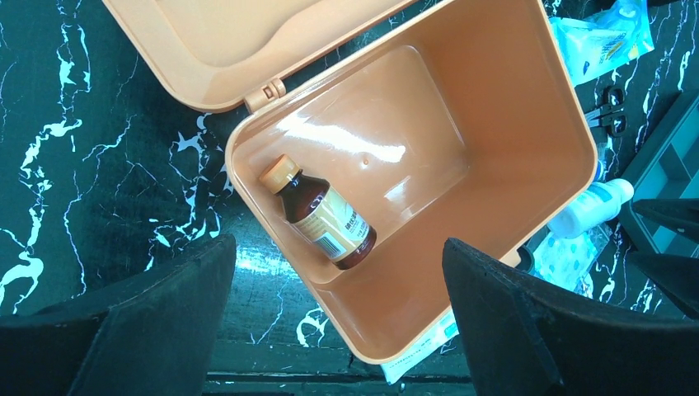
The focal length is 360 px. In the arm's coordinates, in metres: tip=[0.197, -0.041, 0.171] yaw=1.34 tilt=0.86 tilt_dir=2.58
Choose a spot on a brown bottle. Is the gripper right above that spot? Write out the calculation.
Brown bottle: pixel (321, 214)
Going straight down, the gripper lands at: (272, 208)
Gap right in the picture ~ 0.028 m
Gap up in the picture ~ -0.002 m
Picture right, in the arm's axes = (cos(yaw), sin(yaw)) = (cos(1.34), sin(1.34)) = (0.229, 0.973)
Picture up, in the arm's axes = (-sin(yaw), cos(yaw)) = (-0.973, 0.229)
Move = gap right * picture right + gap up * picture up = 0.028 * (0.229, 0.973) + (-0.002) * (-0.973, 0.229) = (0.008, 0.027) m
New position = tip + move = (0.197, -0.041) + (0.008, 0.027) = (0.205, -0.014) m
Length of the move = sqrt(0.008**2 + 0.027**2) = 0.028 m
Lined up (within 0.02 m)? 0.028 >= 0.02, so no
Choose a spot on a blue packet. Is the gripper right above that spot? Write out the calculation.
Blue packet: pixel (605, 40)
Going straight down, the gripper lands at: (272, 208)
Gap right in the picture ~ 0.341 m
Gap up in the picture ~ 0.169 m
Picture right, in the arm's axes = (cos(yaw), sin(yaw)) = (cos(1.34), sin(1.34)) = (0.229, 0.973)
Picture up, in the arm's axes = (-sin(yaw), cos(yaw)) = (-0.973, 0.229)
Move = gap right * picture right + gap up * picture up = 0.341 * (0.229, 0.973) + 0.169 * (-0.973, 0.229) = (-0.086, 0.370) m
New position = tip + move = (0.197, -0.041) + (-0.086, 0.370) = (0.111, 0.329) m
Length of the move = sqrt((-0.086)**2 + 0.370**2) = 0.380 m
Lined up (within 0.02 m)? 0.380 >= 0.02, so no
